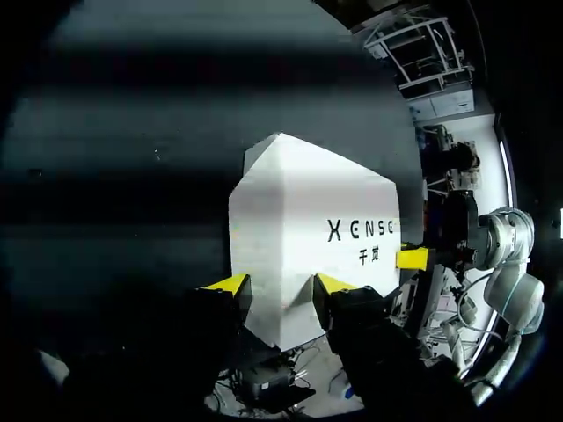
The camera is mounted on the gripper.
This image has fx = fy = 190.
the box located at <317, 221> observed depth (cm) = 11
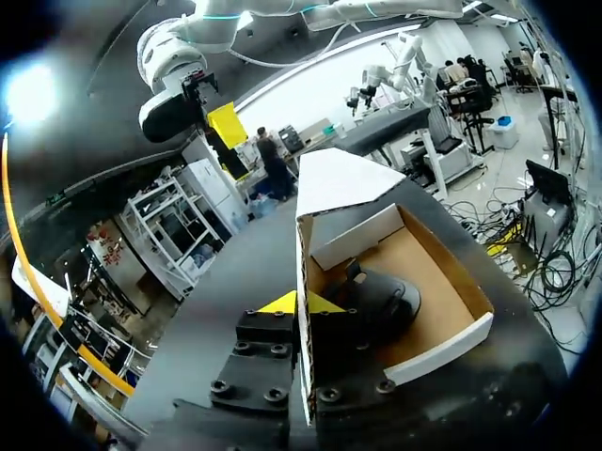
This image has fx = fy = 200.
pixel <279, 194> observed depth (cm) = 463
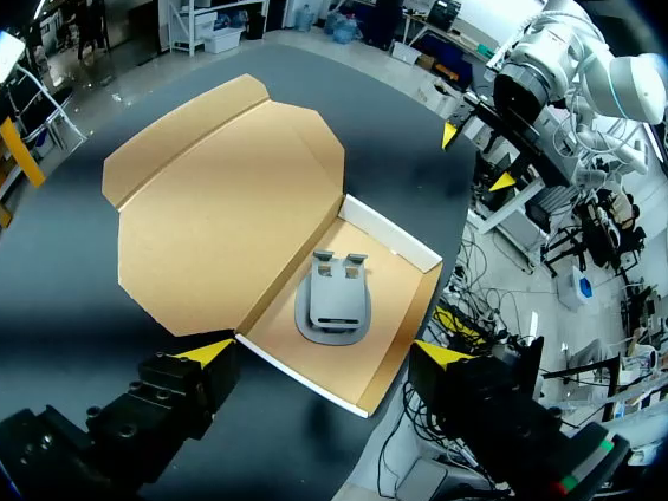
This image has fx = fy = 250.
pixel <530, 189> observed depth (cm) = 107
